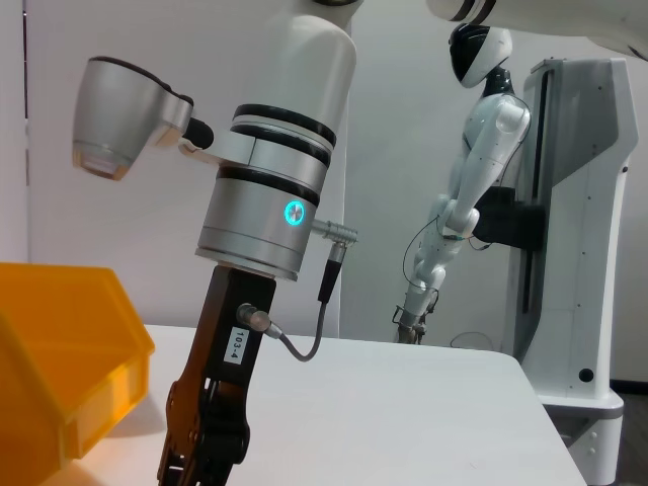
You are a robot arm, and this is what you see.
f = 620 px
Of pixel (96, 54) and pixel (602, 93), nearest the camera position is pixel (96, 54).
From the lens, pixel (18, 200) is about 77.0 centimeters away.
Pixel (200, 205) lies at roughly 77.1 centimeters from the camera.
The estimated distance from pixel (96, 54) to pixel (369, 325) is 221.5 centimeters.
